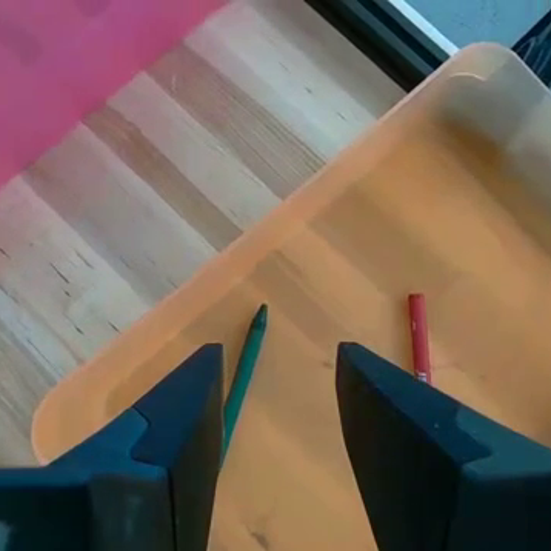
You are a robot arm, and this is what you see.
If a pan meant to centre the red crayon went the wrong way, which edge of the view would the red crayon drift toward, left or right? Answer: Right
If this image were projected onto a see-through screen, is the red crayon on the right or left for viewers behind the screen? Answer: Left
